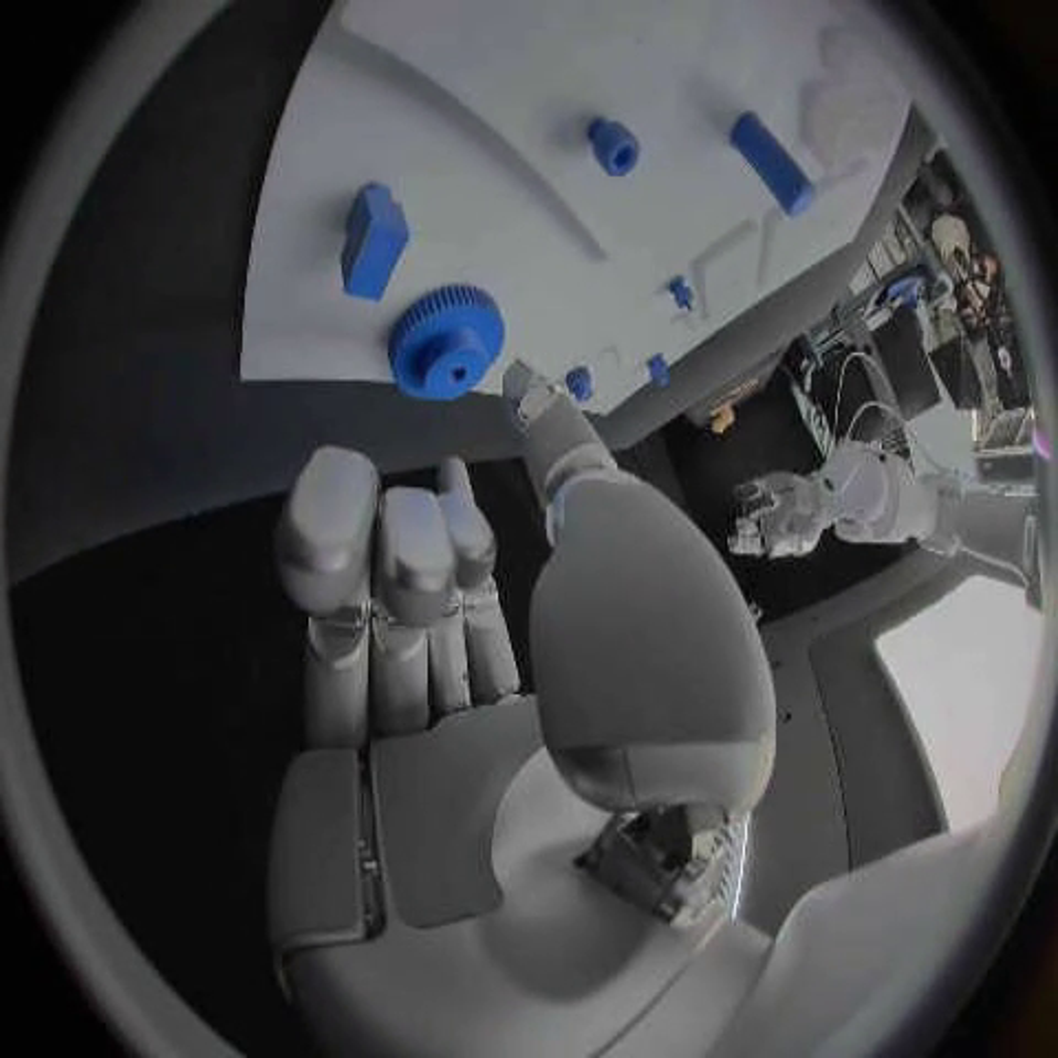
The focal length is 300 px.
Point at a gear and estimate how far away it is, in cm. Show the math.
Pixel: (450, 344)
Endpoints: (400, 389), (492, 297)
Apparent size = sqrt((492 - 400)^2 + (389 - 297)^2) = 130 px
Actual size: about 5.7 cm
Distance from the camera = focal length * actual size / apparent size = 300 * 5.7 / 130 = 13.2 cm
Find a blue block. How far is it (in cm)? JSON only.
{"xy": [371, 241], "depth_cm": 5.8}
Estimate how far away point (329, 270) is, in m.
0.08
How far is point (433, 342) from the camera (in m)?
0.12
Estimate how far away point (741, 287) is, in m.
0.19
